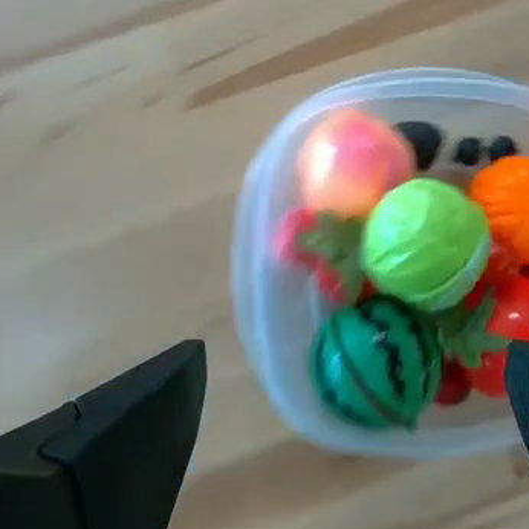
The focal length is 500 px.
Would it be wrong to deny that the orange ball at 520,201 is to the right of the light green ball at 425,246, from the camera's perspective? yes
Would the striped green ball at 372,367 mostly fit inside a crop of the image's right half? yes
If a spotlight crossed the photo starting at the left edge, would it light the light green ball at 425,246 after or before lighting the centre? after
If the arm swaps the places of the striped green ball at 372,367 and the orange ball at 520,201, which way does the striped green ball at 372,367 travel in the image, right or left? right
